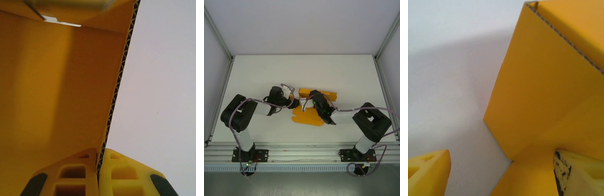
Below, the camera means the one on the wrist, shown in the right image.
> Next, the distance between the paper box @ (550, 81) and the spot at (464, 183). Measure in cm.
They're about 9.3 cm apart.
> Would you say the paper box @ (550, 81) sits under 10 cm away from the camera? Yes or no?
Yes.
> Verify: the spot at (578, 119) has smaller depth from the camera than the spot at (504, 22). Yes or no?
Yes.
